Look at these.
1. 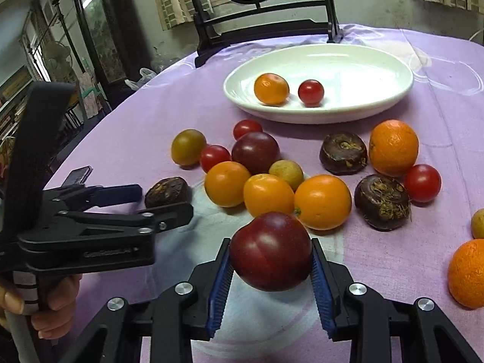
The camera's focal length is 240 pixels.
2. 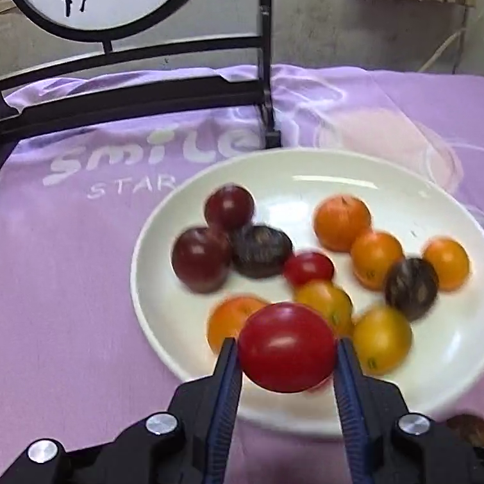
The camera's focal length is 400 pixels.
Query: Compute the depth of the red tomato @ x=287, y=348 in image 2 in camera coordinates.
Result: 0.111 m
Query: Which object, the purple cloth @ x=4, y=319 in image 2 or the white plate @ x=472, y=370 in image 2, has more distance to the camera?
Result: the purple cloth
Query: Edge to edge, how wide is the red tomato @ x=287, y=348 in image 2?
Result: 0.029 m
